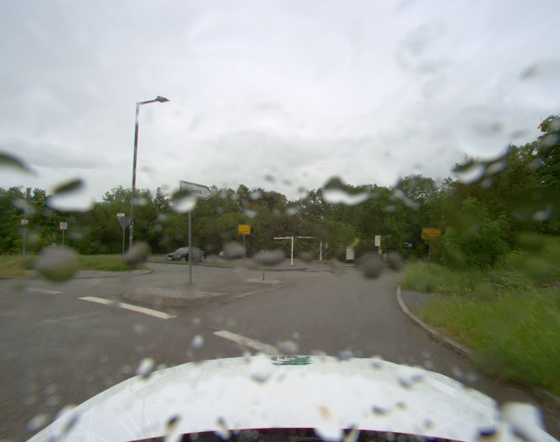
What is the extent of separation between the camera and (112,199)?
52.2 m

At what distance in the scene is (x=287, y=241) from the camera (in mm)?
40362

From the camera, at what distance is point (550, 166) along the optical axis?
29.5 meters

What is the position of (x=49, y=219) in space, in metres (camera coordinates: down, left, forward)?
(-0.12, 28.60, 39.34)

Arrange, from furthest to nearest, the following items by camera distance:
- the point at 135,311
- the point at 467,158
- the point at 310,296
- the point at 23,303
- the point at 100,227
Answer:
the point at 100,227 → the point at 467,158 → the point at 310,296 → the point at 23,303 → the point at 135,311

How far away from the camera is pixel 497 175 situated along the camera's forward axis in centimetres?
1543

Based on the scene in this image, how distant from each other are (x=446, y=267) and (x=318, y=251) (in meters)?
26.9

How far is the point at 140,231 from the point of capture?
42944 mm

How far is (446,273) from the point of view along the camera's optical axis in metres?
12.3

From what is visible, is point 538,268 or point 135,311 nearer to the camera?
point 135,311

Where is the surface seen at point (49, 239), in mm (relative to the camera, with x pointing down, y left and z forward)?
(2283, 28548, 39162)

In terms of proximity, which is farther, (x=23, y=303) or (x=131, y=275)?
(x=131, y=275)

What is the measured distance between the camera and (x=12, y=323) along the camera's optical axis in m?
5.15

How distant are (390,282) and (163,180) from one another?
35.3 feet

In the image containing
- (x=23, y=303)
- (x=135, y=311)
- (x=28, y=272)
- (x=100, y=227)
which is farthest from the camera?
(x=100, y=227)

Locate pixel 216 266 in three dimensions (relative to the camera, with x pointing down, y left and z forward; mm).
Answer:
(3046, 4321, 21134)

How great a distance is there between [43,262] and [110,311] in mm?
11517

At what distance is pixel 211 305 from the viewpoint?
6917 mm

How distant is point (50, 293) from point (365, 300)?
810cm

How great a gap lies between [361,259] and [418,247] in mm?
35500

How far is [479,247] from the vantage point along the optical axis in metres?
12.4

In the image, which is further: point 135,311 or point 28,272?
point 28,272

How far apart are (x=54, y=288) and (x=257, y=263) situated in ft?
62.5
